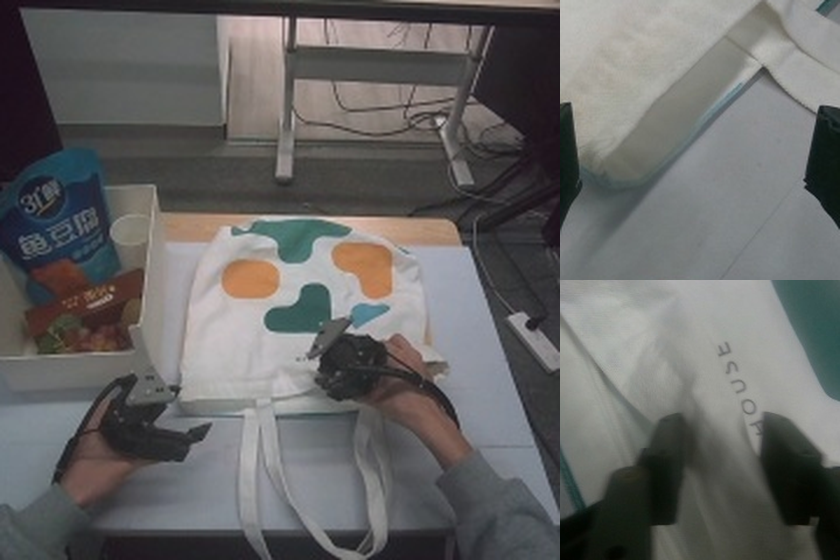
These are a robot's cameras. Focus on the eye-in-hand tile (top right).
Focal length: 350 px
| deeper of the surface at (733, 67) and the surface at (720, 275) | the surface at (733, 67) |
| the surface at (575, 224) to the surface at (596, 251) straight line | 1.3 centimetres |
| the surface at (573, 240) camera range | 12.1 centimetres |
| distance the surface at (573, 240) to the surface at (733, 67) | 10.5 centimetres |
